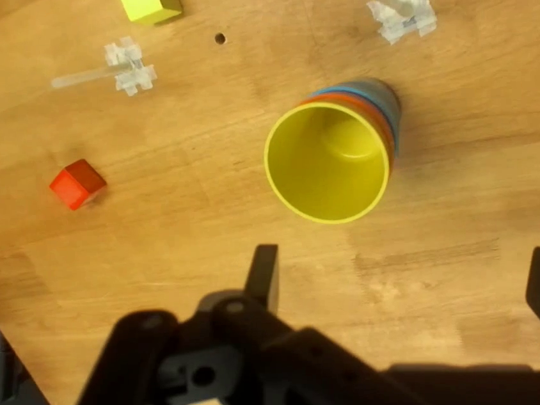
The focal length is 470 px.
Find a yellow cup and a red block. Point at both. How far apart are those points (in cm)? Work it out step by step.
Yellow cup: at (325, 151), depth ~ 36.3 cm
Red block: at (77, 183), depth ~ 48.3 cm
Difference across the image ~ 25.2 cm
Depth difference = 48.3 - 36.3 = 12.0 cm
Total distance = sqrt(difference across the image**2 + depth difference**2) = sqrt(25.2**2 + 12.0**2) = 27.9 cm
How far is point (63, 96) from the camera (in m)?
0.47
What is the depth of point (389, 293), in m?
0.46
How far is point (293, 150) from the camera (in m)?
0.32
